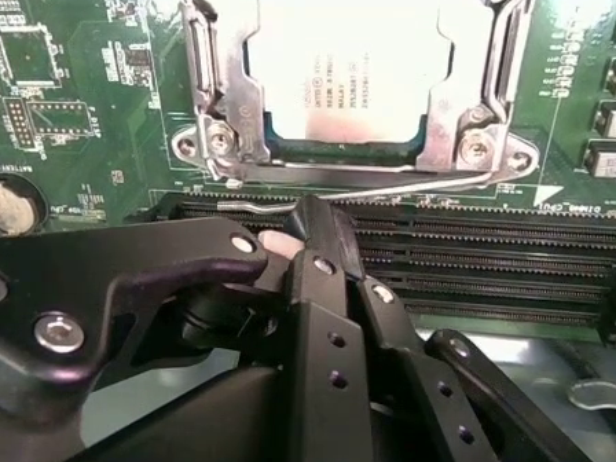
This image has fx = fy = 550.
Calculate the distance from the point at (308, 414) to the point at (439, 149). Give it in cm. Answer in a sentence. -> The segment joining the point at (308, 414) and the point at (439, 149) has a length of 9.5 cm.
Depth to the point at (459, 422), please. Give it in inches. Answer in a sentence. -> The point at (459, 422) sits 3.4 in from the camera.
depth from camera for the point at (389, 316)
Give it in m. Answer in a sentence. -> Looking through the camera, the point at (389, 316) is about 0.118 m away.
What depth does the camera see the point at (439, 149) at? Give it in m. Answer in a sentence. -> The depth of the point at (439, 149) is 0.148 m.
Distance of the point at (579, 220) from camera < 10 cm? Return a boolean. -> false
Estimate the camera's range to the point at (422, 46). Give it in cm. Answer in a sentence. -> From the lens, the point at (422, 46) is about 13.4 cm away.
